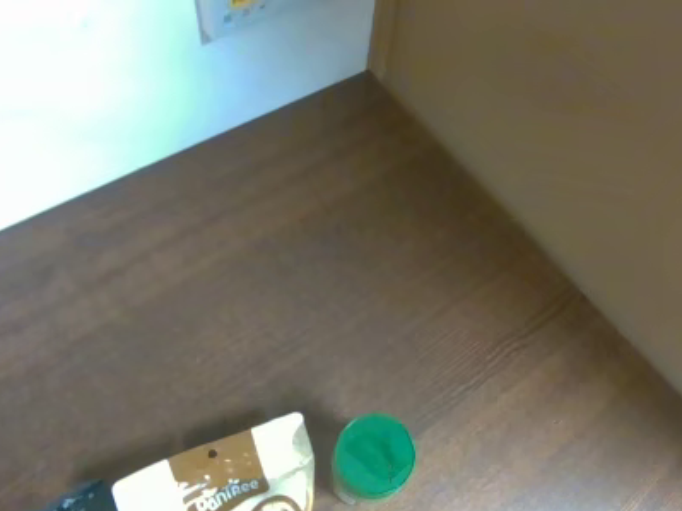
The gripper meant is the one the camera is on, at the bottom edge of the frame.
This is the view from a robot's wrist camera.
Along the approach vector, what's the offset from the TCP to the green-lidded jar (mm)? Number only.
292

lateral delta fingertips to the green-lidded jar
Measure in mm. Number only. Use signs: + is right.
-31

